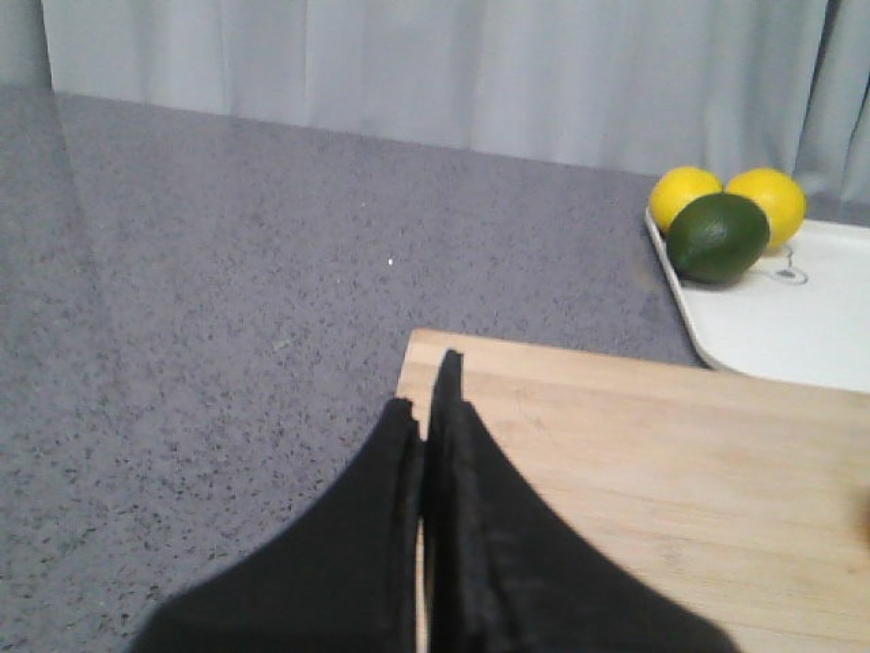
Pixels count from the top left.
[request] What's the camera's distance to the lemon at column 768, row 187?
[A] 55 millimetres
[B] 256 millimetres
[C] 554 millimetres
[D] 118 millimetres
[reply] C
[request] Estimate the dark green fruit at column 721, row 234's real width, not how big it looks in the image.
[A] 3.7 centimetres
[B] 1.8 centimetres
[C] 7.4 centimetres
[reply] C
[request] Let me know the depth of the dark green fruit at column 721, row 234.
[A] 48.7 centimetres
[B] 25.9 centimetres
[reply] A
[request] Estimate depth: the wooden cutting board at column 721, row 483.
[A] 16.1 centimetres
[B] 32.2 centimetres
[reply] B
